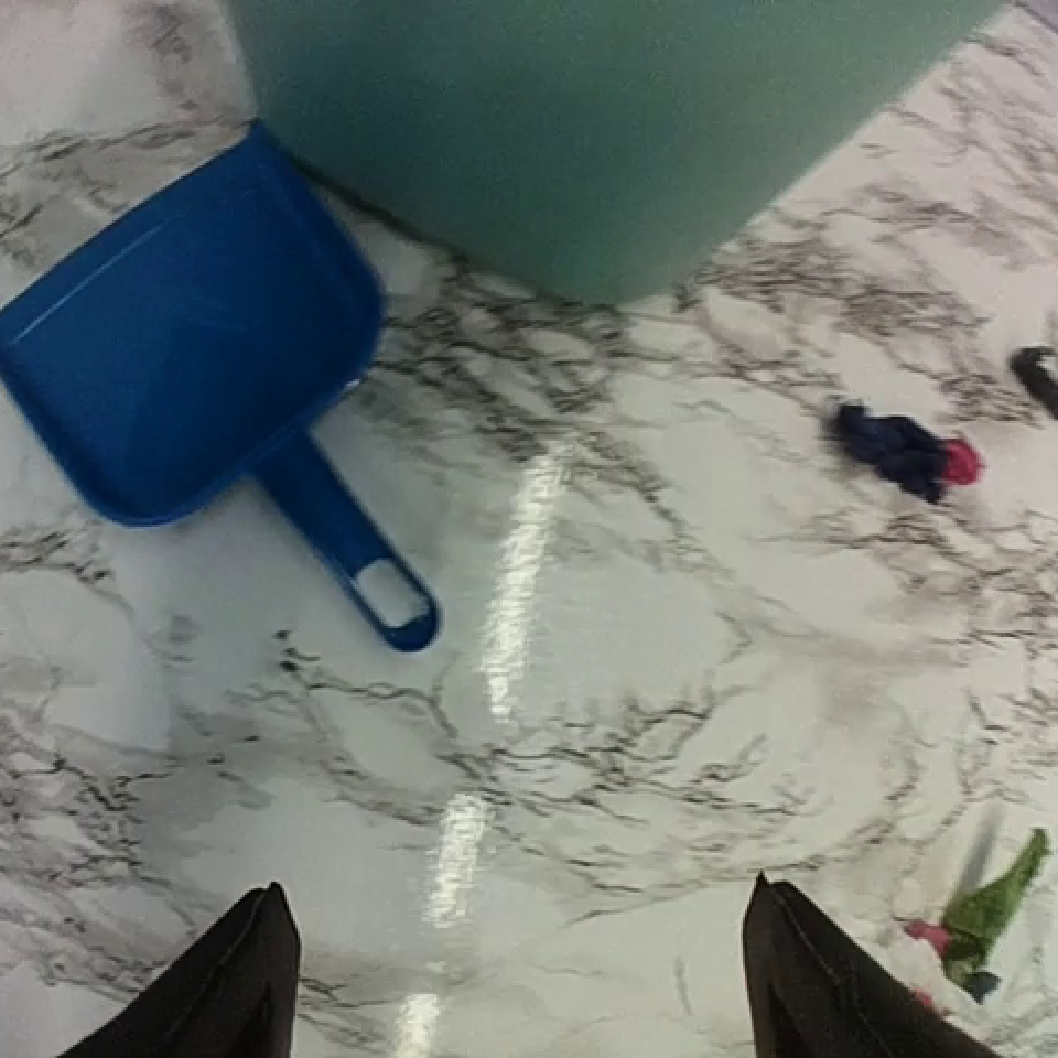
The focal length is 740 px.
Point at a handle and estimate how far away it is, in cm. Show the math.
Pixel: (296, 474)
Edges: (278, 451), (426, 642)
Span in pixels = sqrt((426 - 278)^2 + (642 - 451)^2) = 242 px
Real span ≈ 7.7 cm
Distance from the camera = focal length * real span / span in pixels = 740 * 7.7 / 242 = 23.5 cm
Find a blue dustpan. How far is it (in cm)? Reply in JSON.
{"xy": [175, 358], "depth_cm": 22.6}
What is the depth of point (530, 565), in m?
0.243
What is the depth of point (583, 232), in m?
0.196
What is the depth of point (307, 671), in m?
0.229
